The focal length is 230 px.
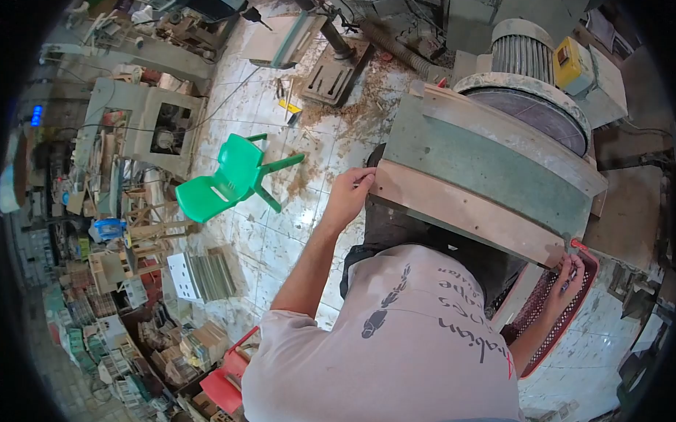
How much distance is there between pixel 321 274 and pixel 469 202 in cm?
29.4

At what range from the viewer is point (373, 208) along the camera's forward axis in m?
0.593

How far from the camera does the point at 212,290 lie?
1.250 meters

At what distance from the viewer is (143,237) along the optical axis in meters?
1.345

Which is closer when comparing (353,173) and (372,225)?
(353,173)

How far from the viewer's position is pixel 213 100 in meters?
1.464

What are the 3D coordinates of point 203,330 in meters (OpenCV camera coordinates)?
(-1.267, 1.104, 1.606)

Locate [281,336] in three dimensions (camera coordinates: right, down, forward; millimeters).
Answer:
(-65, 145, 224)

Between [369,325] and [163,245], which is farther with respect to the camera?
[163,245]

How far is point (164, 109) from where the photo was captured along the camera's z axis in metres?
1.384

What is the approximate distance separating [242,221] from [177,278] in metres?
0.659

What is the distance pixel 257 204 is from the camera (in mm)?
1327

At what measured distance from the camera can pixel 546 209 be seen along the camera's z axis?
1.010 feet

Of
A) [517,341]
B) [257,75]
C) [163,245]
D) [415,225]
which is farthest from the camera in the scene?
[163,245]

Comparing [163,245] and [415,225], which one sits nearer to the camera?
[415,225]

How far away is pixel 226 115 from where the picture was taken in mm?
1407

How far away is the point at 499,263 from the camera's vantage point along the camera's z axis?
1.542 feet

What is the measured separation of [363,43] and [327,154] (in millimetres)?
659

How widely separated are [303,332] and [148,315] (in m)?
3.289

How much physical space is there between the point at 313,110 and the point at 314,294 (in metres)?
1.028

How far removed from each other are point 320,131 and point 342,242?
0.595 metres

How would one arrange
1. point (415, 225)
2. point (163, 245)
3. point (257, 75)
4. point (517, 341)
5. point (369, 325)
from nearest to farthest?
point (369, 325), point (517, 341), point (415, 225), point (257, 75), point (163, 245)

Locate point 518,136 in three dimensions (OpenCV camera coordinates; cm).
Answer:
(32.2, -13.6, 28.9)
